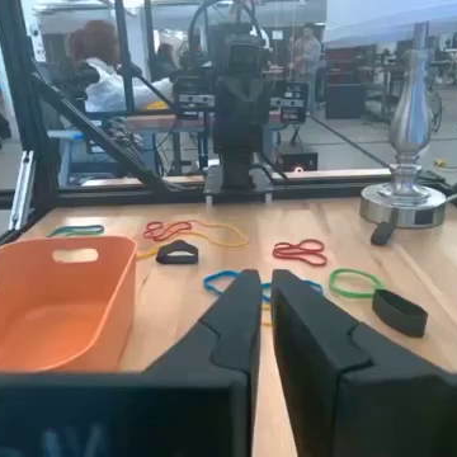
Question: How far apart sideways are the gripper tips and the small shallow orange plastic bin located at (48, 323), and in what direction? In meters, please.
Answer: About 0.191 metres to the left, I think.

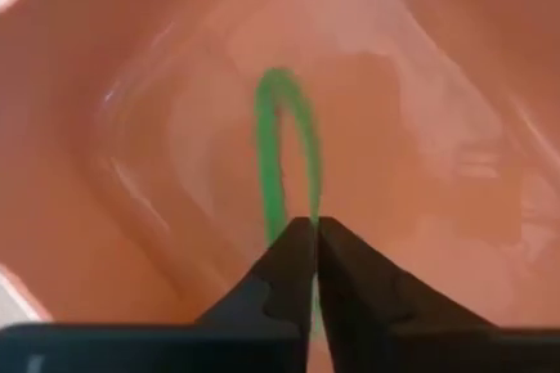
Question: How far apart sideways are the gripper tips and the orange bin located at (482, 46), and in what direction? In meters, please.
Answer: About 0.050 metres to the right, I think.

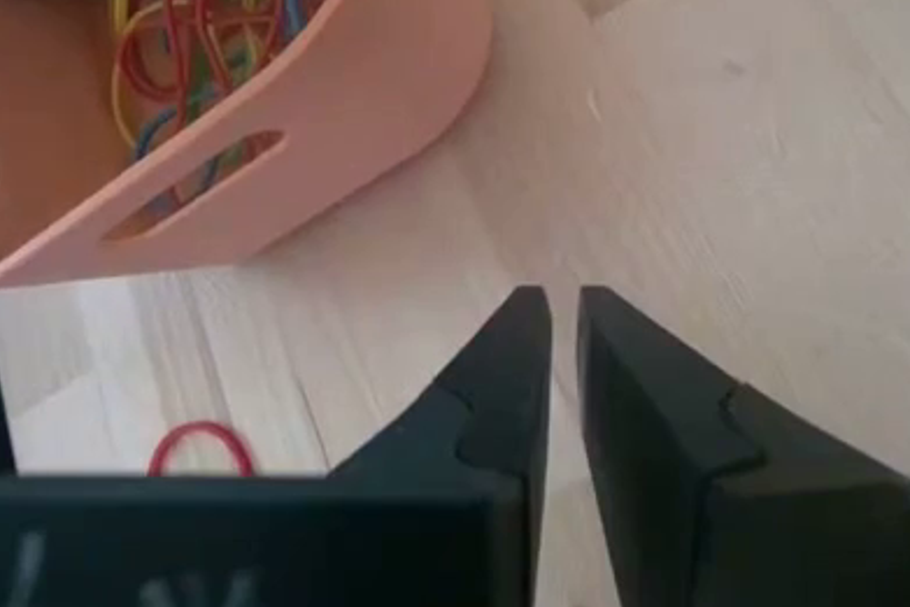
Question: How far apart sideways are the gripper tips and the small shallow orange plastic bin located at (366, 87), and in what direction? In meters, please.
Answer: About 0.035 metres to the left, I think.

